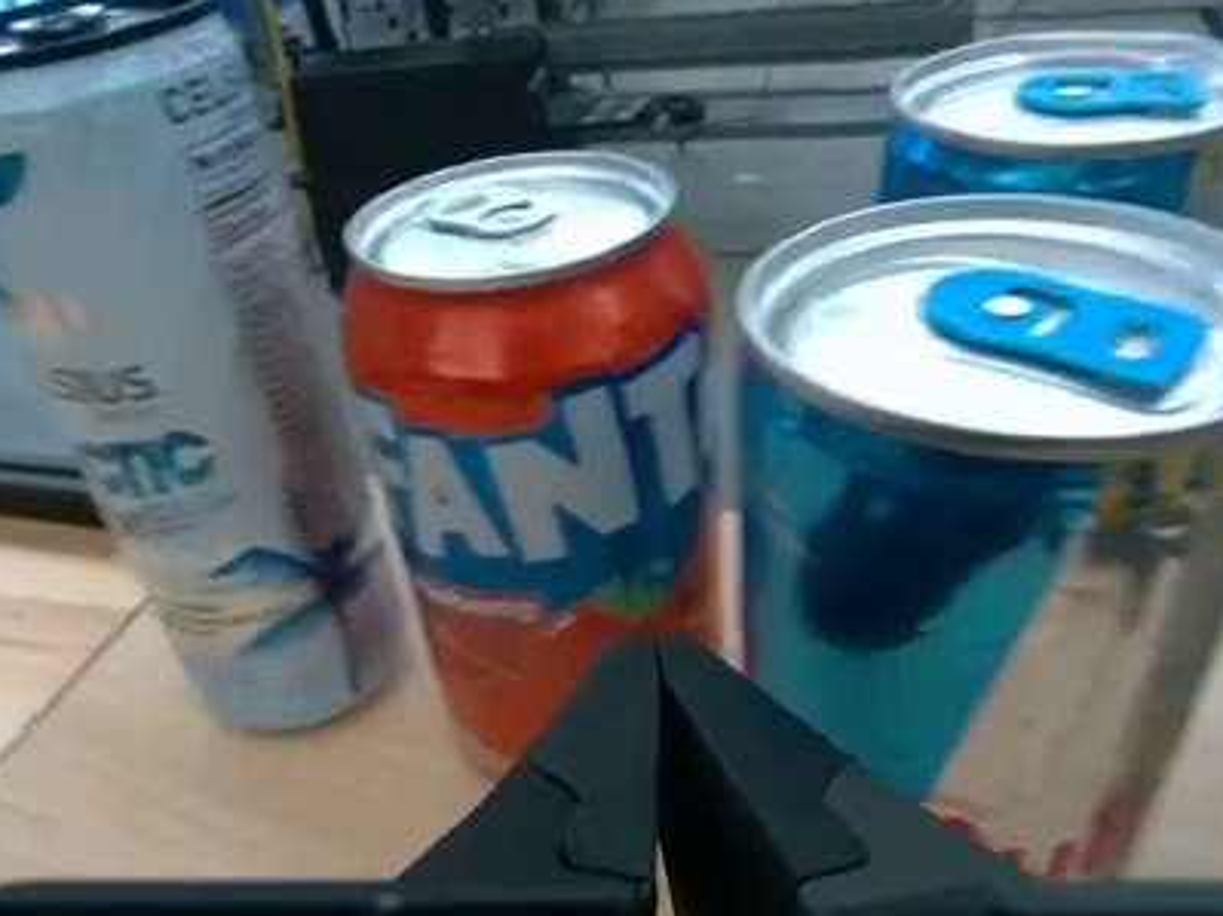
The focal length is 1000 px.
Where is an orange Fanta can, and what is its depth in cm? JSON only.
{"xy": [531, 433], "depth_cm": 15.7}
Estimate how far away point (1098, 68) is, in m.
0.154
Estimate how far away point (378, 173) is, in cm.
232.6
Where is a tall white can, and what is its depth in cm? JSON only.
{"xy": [179, 344], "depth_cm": 18.0}
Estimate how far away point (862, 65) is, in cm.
279.3
